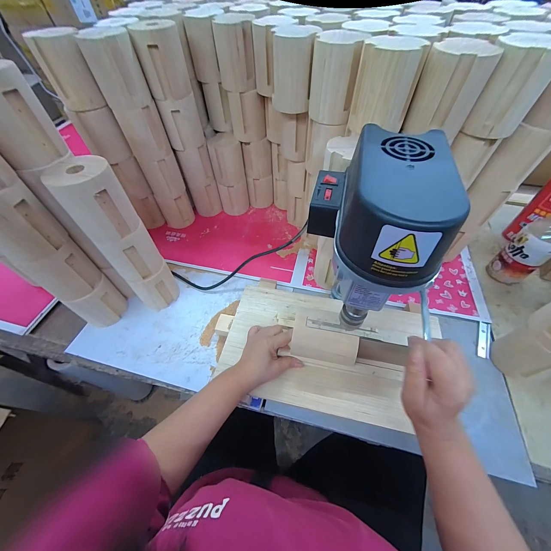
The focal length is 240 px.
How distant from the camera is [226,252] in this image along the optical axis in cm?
62.8

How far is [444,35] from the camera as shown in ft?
1.080

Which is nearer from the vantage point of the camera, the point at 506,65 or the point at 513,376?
the point at 506,65

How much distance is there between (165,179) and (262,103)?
275 mm

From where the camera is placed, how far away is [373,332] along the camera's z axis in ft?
1.193

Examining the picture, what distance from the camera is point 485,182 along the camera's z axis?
43.1cm

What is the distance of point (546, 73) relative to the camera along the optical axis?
298 millimetres

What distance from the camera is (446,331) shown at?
49.2cm

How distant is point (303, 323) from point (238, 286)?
0.231 metres

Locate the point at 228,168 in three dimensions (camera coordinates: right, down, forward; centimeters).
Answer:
(-11.3, -26.2, 59.1)

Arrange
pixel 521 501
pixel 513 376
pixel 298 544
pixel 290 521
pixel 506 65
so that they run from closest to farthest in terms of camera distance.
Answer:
1. pixel 298 544
2. pixel 290 521
3. pixel 506 65
4. pixel 513 376
5. pixel 521 501

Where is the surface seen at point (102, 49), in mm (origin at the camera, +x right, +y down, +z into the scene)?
(-274, -359, 386)

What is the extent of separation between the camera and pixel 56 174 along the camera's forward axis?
0.320 metres

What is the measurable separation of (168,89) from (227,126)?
15.6cm

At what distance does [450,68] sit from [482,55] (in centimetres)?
3.1

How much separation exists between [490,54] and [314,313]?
0.384 metres

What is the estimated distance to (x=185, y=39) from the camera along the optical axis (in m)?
0.484

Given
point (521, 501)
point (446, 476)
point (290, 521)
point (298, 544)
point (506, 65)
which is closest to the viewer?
point (298, 544)

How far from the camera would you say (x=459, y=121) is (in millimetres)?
349

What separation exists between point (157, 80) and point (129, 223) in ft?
0.975

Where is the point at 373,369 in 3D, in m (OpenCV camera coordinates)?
(0.162, 0.154, 0.399)

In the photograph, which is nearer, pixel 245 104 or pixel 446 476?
pixel 446 476
